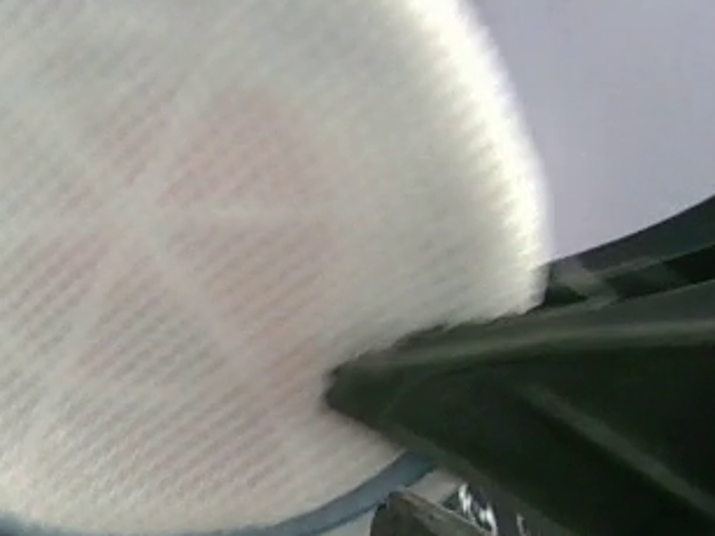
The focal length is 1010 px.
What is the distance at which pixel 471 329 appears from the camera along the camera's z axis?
213 millimetres

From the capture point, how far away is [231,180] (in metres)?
0.195

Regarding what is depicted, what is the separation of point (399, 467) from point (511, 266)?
49mm

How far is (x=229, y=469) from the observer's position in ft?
0.731

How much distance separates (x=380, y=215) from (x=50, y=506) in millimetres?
100

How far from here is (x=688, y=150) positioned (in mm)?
751

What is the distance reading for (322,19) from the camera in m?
0.180

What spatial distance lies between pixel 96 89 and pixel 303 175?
0.138 ft

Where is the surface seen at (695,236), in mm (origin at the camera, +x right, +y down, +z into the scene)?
(65, -5, 226)

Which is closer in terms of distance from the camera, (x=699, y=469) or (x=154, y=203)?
(x=154, y=203)

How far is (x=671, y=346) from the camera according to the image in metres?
0.207

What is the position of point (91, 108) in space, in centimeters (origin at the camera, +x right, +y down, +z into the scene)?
(-4.8, -3.0, 18.4)

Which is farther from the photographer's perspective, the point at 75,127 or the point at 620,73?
the point at 620,73

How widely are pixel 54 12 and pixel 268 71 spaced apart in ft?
0.128

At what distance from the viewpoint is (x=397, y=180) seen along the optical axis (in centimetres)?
19.8

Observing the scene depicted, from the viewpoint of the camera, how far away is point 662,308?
0.210m

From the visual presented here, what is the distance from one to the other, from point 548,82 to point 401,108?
0.634m

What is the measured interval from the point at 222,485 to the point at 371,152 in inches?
3.22

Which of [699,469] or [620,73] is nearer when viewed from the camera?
[699,469]

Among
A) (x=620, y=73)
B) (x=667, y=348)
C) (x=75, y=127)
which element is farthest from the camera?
(x=620, y=73)

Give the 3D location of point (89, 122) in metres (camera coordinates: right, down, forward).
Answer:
(-0.049, -0.027, 0.185)

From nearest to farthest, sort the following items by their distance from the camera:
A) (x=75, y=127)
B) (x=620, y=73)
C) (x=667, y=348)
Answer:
(x=75, y=127) < (x=667, y=348) < (x=620, y=73)

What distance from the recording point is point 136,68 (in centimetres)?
18.1
